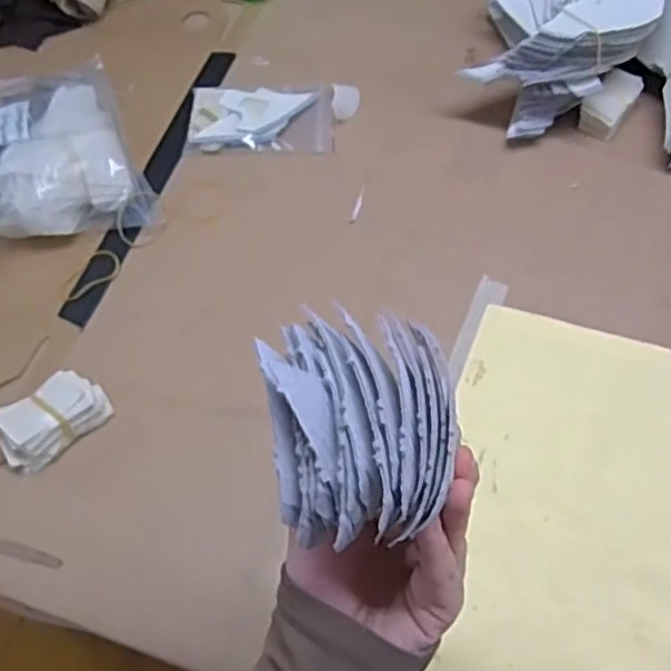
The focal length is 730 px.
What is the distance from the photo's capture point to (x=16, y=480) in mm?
539

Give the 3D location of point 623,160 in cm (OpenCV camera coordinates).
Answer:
(25.2, -15.0, 61.1)

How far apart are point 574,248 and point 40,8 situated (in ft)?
1.833

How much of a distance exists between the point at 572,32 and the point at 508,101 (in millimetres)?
99

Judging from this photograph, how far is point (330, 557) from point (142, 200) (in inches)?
16.12

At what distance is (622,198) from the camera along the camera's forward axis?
1.940ft

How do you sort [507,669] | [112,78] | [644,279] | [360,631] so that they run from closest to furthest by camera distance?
[360,631]
[507,669]
[644,279]
[112,78]

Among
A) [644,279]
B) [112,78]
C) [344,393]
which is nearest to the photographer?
[344,393]

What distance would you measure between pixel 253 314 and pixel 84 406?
138mm

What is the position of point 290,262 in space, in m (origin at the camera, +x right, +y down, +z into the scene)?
(-0.032, -0.056, 0.610)

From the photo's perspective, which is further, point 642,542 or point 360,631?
point 642,542

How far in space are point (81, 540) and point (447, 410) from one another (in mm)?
351

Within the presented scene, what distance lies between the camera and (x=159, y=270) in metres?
0.617

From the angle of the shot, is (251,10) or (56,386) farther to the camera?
(251,10)

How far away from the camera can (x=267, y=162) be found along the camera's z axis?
65.6 centimetres

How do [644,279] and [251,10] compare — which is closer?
[644,279]

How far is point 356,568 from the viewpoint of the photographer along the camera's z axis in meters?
0.318

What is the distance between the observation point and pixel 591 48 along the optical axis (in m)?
0.576

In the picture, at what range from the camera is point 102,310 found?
60.3cm

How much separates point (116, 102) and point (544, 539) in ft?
1.739

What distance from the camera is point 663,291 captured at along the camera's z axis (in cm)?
54.3

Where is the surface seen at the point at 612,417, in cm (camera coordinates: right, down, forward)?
(19.7, 5.9, 48.8)

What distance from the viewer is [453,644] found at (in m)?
0.435
